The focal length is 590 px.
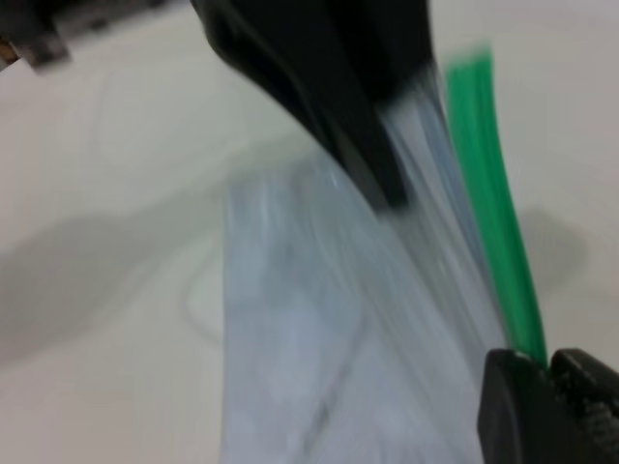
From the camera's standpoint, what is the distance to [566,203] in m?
0.287

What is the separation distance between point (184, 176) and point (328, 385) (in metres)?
0.182

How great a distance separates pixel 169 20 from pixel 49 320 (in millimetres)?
273

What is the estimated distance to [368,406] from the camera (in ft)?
0.875

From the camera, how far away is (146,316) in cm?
34.0

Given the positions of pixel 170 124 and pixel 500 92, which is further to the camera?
pixel 170 124

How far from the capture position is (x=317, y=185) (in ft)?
1.134

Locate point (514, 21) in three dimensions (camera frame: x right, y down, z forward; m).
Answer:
(0.128, -0.132, 0.363)

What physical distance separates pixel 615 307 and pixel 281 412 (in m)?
0.155

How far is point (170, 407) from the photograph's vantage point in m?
0.303

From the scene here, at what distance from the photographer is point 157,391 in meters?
0.311

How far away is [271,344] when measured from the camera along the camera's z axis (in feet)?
0.989

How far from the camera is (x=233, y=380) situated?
0.979 ft

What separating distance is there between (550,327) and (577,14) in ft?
0.658

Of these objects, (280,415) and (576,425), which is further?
(280,415)

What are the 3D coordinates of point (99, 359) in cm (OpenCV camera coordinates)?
(-11.6, 6.9, 33.5)

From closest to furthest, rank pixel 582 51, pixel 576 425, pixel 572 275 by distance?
pixel 576 425 < pixel 572 275 < pixel 582 51
